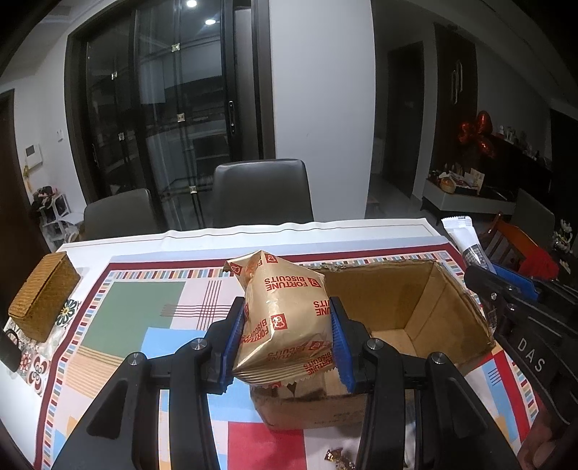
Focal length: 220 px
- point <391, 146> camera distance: 110.2 in
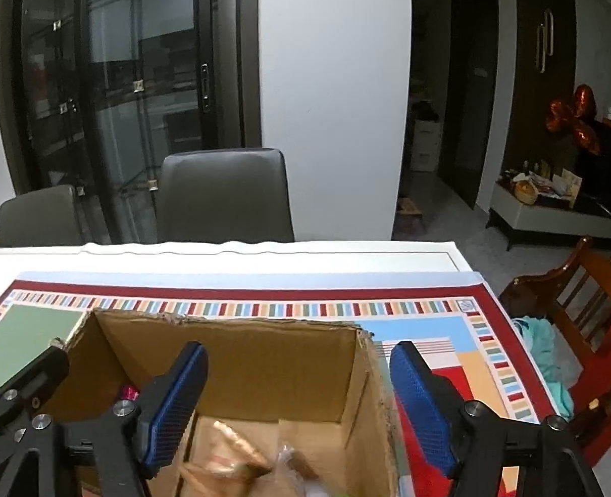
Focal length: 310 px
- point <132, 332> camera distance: 8.8 in
